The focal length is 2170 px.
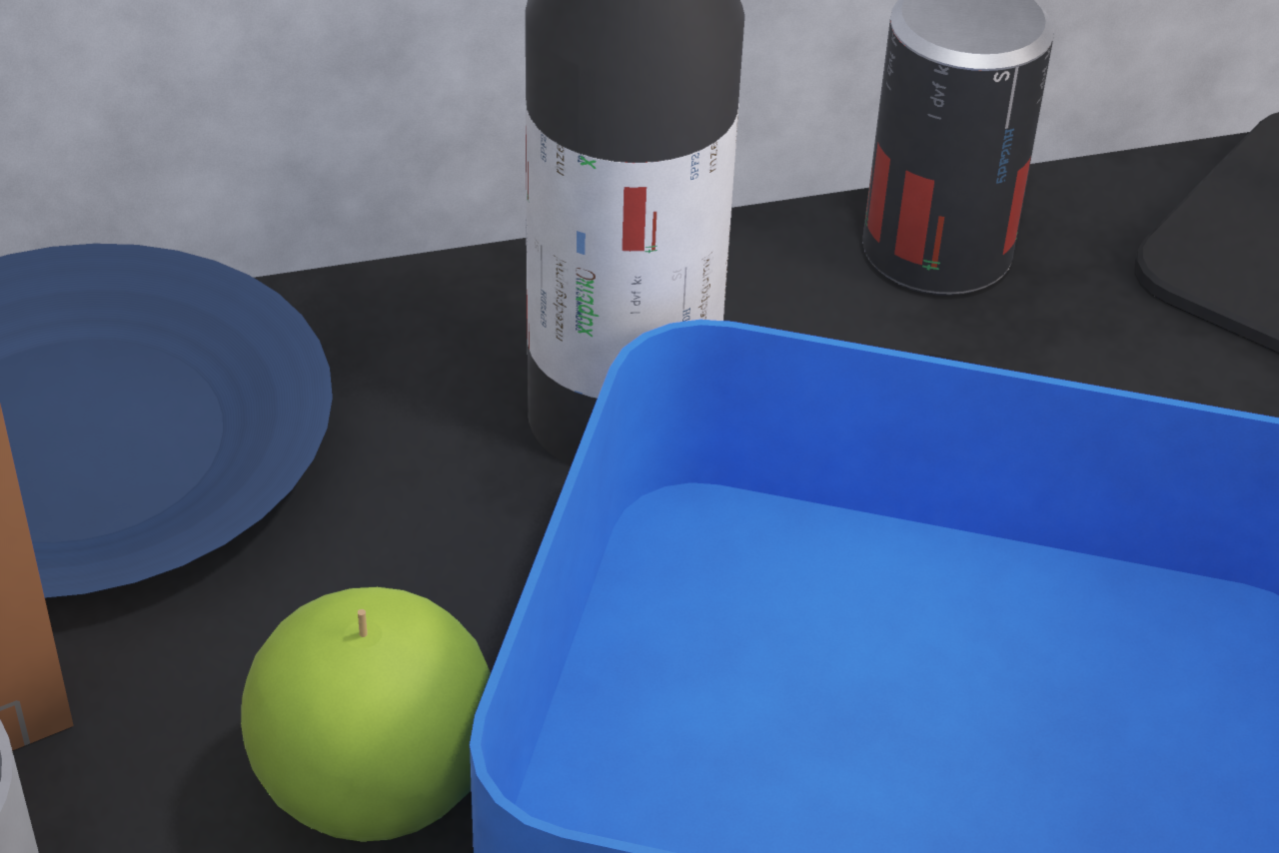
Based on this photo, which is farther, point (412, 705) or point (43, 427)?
point (43, 427)

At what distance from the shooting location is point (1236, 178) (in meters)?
0.991

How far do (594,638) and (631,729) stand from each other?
4.4 cm

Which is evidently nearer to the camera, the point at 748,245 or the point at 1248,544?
the point at 1248,544

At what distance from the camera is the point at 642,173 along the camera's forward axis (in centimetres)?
75.0

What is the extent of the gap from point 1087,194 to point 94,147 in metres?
0.507

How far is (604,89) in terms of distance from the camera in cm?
72.8

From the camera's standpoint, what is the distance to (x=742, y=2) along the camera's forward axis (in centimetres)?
117.7

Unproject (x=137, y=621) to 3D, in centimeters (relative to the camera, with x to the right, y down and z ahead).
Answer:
(-18.1, 7.1, 78.5)

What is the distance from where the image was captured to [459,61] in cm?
115.3

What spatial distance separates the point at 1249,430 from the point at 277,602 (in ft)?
1.160

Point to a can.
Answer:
(954, 140)

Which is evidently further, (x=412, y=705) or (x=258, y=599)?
(x=258, y=599)

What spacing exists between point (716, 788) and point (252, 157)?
55.2 centimetres

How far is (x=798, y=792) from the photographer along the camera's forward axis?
0.733 metres

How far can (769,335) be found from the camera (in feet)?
2.581

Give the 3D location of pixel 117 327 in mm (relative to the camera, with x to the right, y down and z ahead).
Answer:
(-215, -41, 896)

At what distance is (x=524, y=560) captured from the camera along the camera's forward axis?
81.3cm
